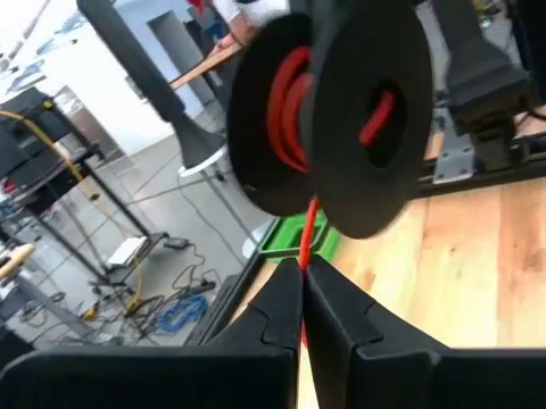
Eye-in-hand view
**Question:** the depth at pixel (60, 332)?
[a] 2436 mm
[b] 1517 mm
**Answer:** a

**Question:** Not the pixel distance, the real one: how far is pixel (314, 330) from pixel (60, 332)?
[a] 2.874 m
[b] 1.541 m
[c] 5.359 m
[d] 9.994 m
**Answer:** a

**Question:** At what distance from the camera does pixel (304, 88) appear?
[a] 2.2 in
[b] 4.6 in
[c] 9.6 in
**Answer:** b

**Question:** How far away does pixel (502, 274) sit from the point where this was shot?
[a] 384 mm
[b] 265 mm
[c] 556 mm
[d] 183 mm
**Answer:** a

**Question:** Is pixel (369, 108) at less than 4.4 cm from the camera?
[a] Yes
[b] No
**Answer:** b

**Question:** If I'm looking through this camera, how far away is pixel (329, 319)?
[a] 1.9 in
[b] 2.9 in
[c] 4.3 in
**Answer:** b

